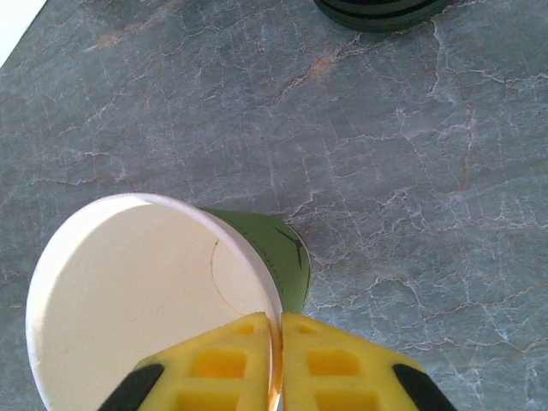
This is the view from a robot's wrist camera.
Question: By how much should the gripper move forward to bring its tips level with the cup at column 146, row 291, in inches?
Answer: 1.7 inches

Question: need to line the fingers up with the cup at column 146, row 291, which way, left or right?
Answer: Left

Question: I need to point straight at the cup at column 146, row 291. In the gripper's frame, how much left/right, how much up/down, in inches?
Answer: 2.2 inches left and 0.9 inches down

